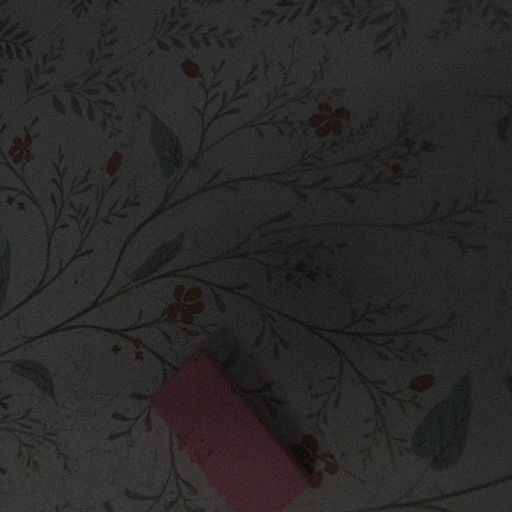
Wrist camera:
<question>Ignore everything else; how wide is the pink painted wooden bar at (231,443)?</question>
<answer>29 millimeters, roughly.</answer>
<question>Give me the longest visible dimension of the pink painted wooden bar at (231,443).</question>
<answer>That's around 60 millimeters.</answer>
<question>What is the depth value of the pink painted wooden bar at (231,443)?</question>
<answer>Roughly 182 millimeters.</answer>
